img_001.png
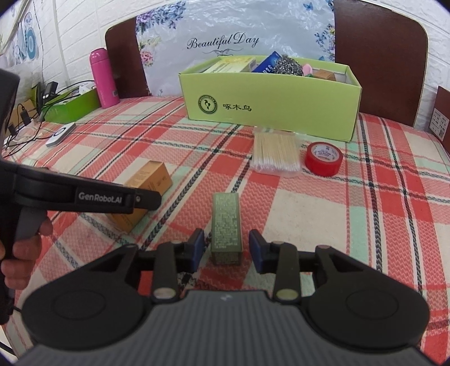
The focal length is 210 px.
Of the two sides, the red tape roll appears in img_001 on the right.
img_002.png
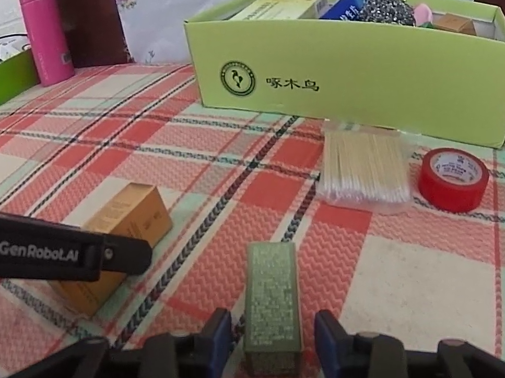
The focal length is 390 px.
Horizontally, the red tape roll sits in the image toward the right.
